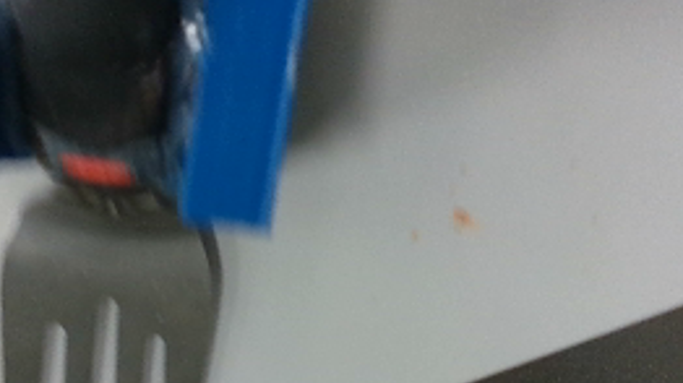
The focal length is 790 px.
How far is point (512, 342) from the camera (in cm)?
17.7
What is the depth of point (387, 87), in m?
0.14
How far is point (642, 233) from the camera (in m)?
0.16
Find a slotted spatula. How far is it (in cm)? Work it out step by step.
Position in the image: (110, 300)
Edges: (6, 359), (209, 359)
Span in the image = 209 - 6 = 203 px
Actual span ~ 4.4 cm
Distance from the camera = focal length * actual span / span in the image = 790 * 4.4 / 203 = 17.1 cm
